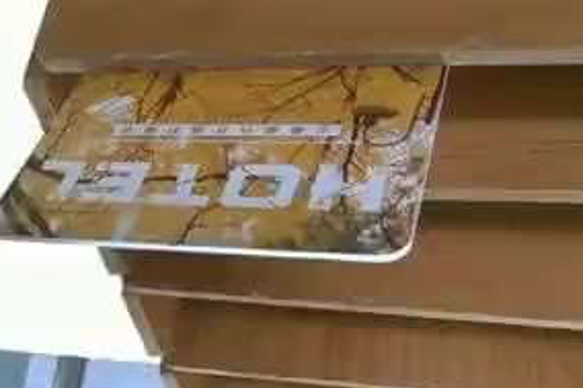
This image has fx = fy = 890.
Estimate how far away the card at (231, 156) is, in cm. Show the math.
True span ≈ 5.3 cm
Endpoints: (36, 149), (428, 164)
Apparent span = √((428 - 36)² + (164 - 149)²) = 392 px
Depth = focal length × true span / apparent span = 890 × 5.3 / 392 = 12.0 cm
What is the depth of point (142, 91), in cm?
13.0
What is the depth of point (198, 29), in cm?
13.0
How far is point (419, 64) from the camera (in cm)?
11.8
